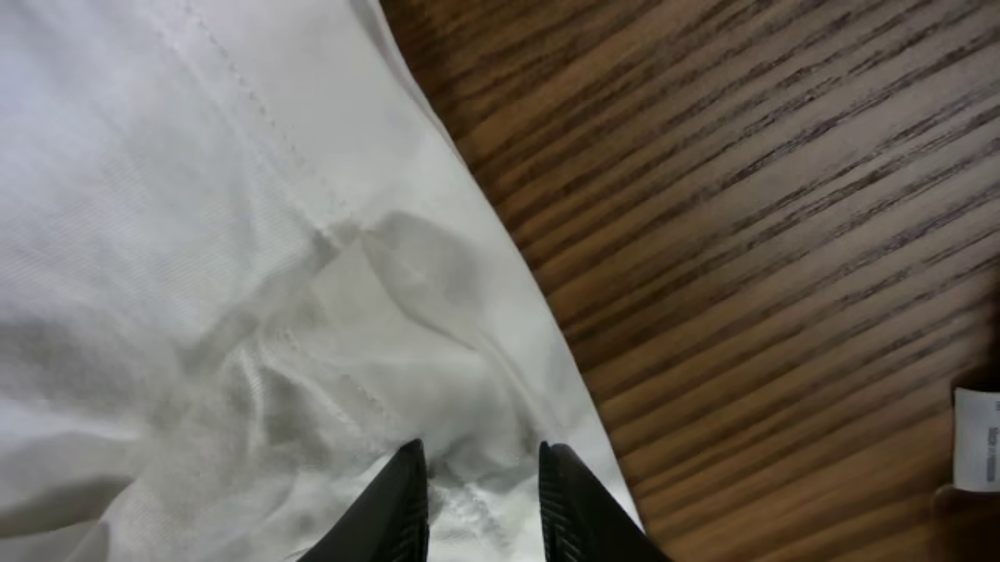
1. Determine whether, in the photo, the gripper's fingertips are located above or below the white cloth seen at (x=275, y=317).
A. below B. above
A
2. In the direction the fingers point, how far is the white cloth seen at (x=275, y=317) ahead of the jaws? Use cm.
0.6 cm.
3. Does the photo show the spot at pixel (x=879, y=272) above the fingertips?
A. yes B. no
A
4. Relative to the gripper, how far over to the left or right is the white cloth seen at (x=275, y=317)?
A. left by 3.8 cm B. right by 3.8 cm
A
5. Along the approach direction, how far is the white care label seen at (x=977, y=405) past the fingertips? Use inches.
0.6 in.
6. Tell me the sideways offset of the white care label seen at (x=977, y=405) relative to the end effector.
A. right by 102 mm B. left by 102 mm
A
